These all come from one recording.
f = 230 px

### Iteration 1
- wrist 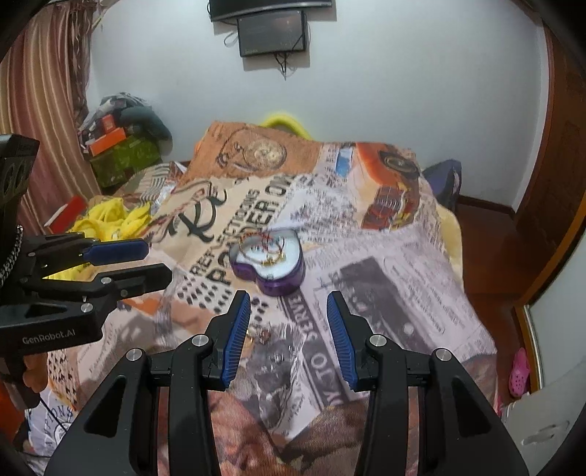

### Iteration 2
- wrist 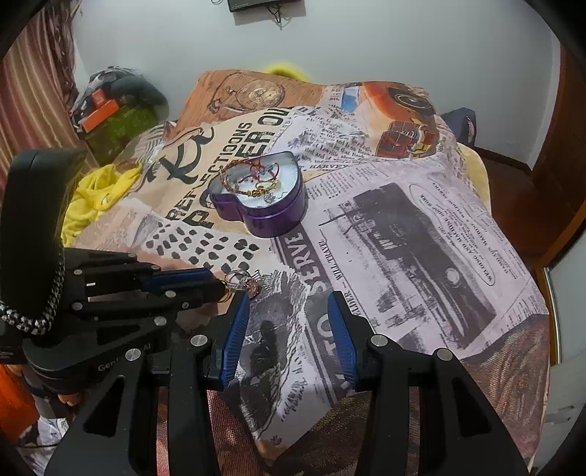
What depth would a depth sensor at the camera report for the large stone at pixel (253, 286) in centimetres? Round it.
Around 17 centimeters.
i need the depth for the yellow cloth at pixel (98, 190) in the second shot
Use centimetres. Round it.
It's 48 centimeters away.
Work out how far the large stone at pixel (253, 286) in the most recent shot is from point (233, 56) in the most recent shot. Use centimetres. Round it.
I get 150 centimeters.
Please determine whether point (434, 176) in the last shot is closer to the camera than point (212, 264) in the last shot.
no
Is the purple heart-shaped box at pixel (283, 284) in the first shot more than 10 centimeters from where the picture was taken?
yes
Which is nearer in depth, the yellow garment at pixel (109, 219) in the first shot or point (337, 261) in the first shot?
Point (337, 261) in the first shot, I think.
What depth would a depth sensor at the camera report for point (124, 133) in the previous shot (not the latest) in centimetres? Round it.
Estimated at 113 centimeters.
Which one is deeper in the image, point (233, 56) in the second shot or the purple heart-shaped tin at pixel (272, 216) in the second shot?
point (233, 56) in the second shot
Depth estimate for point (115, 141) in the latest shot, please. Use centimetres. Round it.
The depth is 113 centimeters.
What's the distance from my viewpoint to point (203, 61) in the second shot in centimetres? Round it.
106 centimeters from the camera.
